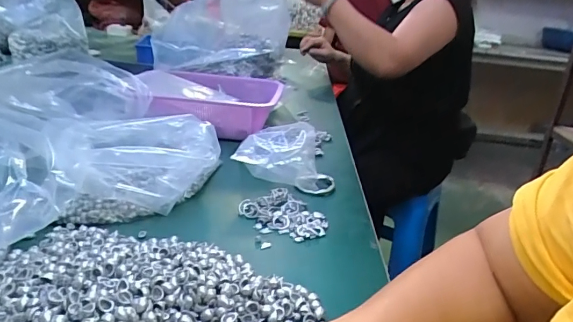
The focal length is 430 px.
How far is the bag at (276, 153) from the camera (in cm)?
65.6
